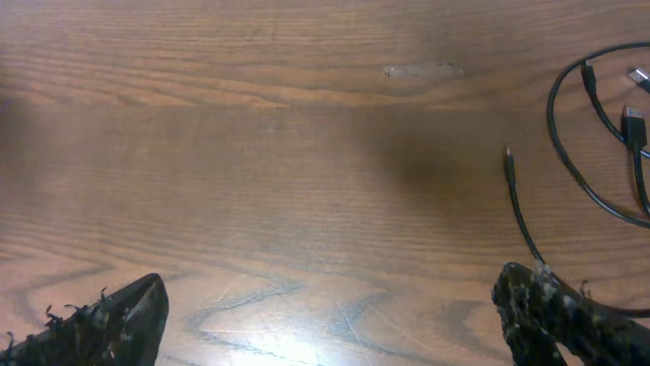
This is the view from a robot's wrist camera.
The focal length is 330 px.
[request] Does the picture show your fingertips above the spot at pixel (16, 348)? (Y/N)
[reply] Y
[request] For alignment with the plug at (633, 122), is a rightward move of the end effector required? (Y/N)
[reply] Y
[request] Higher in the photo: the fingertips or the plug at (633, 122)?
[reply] the plug at (633, 122)
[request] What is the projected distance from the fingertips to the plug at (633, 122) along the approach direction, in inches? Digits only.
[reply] 9.0
